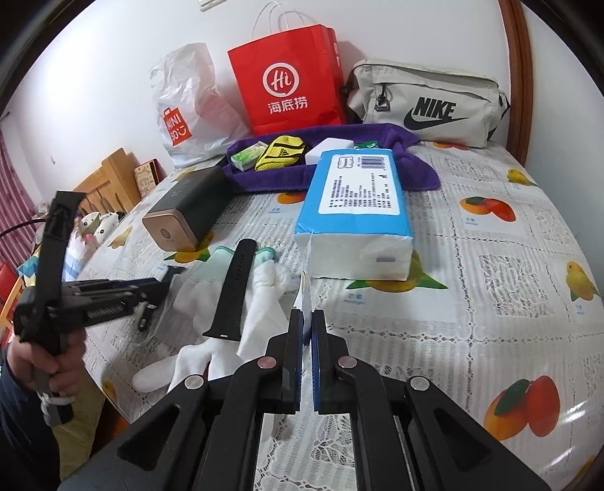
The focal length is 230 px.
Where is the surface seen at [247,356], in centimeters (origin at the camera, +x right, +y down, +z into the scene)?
(-3.9, 6.6, 14.1)

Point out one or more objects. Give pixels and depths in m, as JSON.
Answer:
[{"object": "blue tissue pack", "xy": [357, 212], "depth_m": 0.173}, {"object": "purple cloth", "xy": [296, 177], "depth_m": 0.304}, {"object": "red paper bag", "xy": [289, 76], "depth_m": 0.388}]

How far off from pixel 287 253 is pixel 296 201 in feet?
0.313

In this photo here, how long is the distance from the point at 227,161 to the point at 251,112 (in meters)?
0.172

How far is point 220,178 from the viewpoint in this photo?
0.309 meters

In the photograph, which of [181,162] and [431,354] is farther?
[181,162]

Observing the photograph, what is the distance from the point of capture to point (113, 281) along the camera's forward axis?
0.621ft

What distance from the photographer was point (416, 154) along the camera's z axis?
35.8cm

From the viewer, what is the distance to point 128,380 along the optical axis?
0.156 metres

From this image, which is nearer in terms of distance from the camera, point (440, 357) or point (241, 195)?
point (440, 357)

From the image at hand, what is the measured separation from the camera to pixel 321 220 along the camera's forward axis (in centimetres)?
17.5

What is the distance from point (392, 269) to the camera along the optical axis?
17.9 cm

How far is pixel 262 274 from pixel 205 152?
1.589 feet

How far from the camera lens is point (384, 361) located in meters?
0.145

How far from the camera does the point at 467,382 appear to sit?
0.116 metres

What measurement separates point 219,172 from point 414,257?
28.2 cm

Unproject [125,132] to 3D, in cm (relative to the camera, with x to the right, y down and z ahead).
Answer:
(-81.0, -55.4, 68.2)

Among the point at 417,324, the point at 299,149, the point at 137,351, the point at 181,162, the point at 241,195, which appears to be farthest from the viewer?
the point at 181,162
